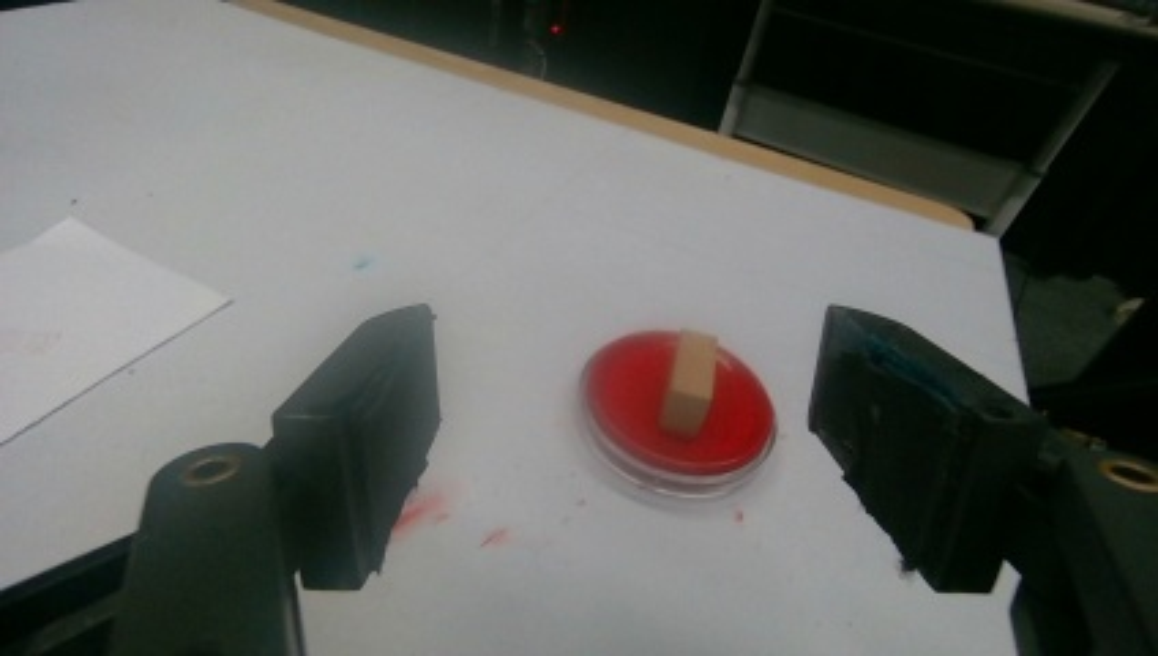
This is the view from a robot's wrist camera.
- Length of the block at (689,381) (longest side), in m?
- 0.04 m.
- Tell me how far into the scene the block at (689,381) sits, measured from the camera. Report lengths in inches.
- 8 in.
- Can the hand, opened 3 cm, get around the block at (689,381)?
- Yes.
